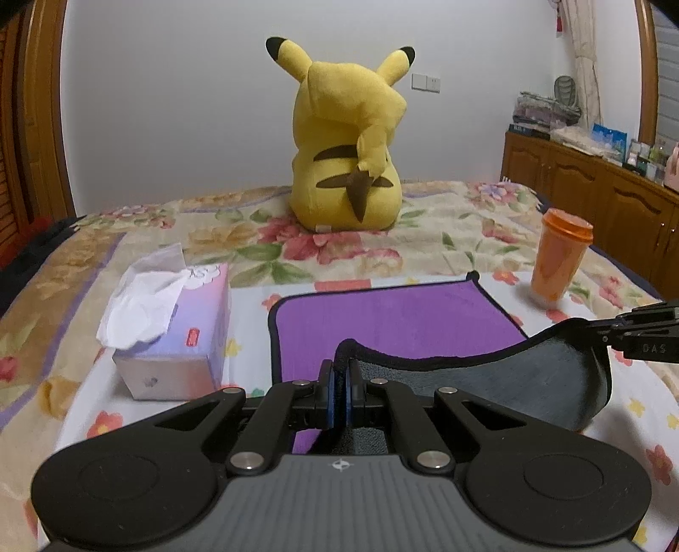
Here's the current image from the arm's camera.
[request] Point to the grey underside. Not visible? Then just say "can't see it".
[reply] [530, 382]
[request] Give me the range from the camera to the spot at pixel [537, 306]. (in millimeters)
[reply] The picture puts the spot at pixel [537, 306] at a depth of 412 millimeters.
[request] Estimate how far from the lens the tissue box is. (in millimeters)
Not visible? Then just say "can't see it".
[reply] The distance between the camera and the tissue box comes out to 236 millimeters.
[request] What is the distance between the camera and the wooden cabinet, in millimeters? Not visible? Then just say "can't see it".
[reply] The estimated depth of the wooden cabinet from the camera is 1090 millimeters.
